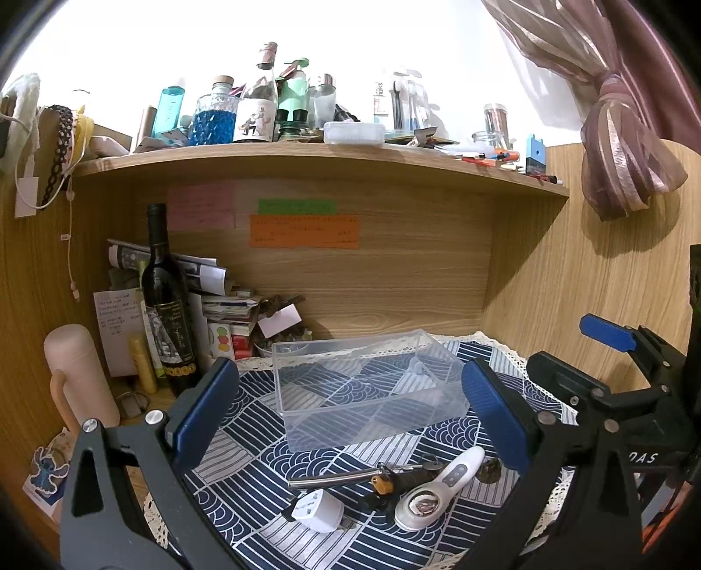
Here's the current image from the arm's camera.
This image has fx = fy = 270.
The estimated distance from the yellow tube at x=143, y=364 to point x=363, y=308 is 428 mm.
Looking at the dark wine bottle at x=169, y=307 and the blue patterned cloth at x=246, y=465, what sits nearer the lens is the blue patterned cloth.
In the comparison between the metal rod at x=333, y=479 and the cluttered shelf at x=307, y=158, the closer to the camera is the metal rod.
Measured point to point, the blue patterned cloth at x=246, y=465 and the metal rod at x=333, y=479 are 101 mm apart.
Looking through the camera, the white plug adapter at x=316, y=510 is about 162 mm away.
